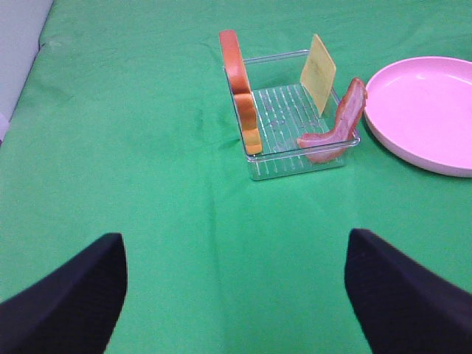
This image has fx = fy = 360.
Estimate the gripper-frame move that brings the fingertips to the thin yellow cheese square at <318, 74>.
Roughly 12.2 cm to the right, 0.5 cm up and 40.8 cm forward.
